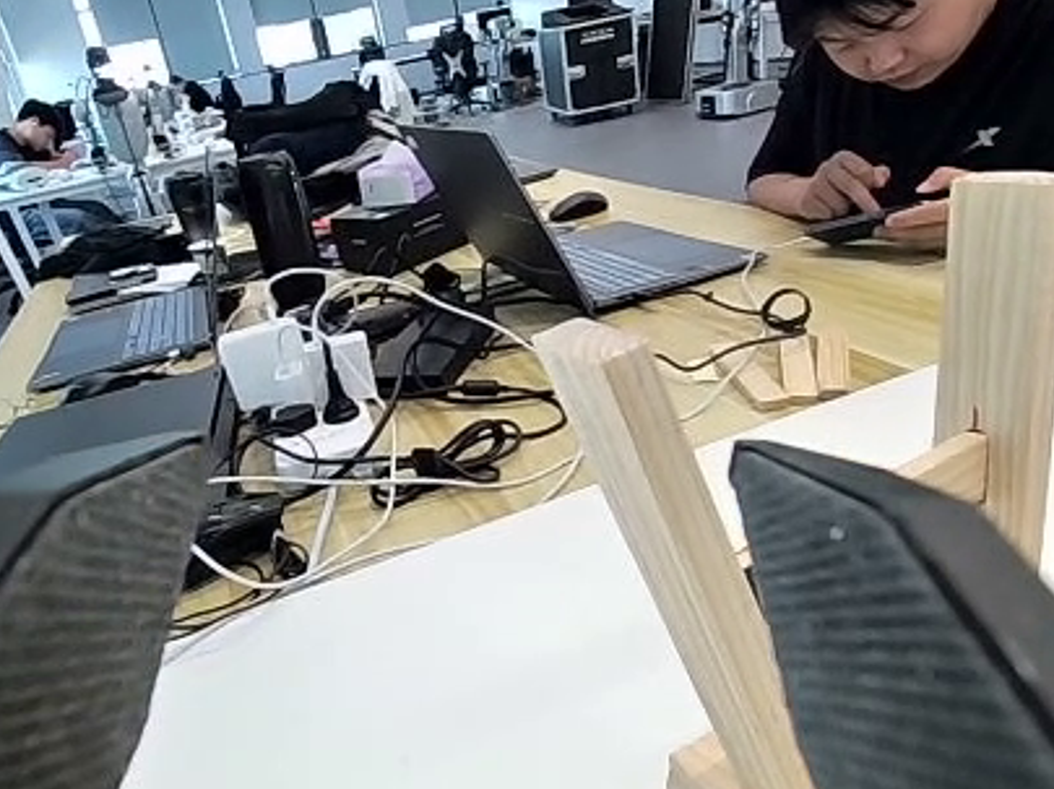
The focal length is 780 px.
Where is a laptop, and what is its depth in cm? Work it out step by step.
Position in the image: (144, 332)
Edges: (45, 357), (209, 315)
Apparent size = √((209 − 45)² + (357 − 315)²) = 169 px
True size ≈ 23.0 cm
Depth = focal length × true size ÷ apparent size = 780 × 23.0 ÷ 169 = 106.2 cm
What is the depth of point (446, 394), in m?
0.760
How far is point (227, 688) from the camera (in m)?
0.450
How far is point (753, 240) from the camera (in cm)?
104.3
